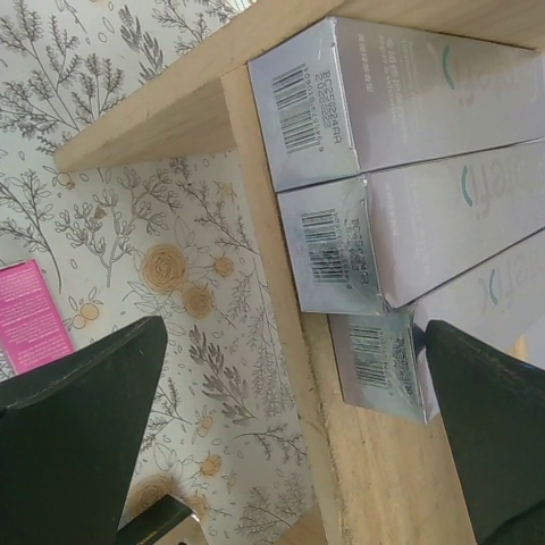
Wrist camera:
Could the gripper sweep through the whole left half of the photo and hit the part of the shelf board at pixel (174, 116)?
1. yes
2. no
1

If this photo were flipped left to right, which half would the part of the shelf board at pixel (174, 116) appear in, left or right?
1. right
2. left
1

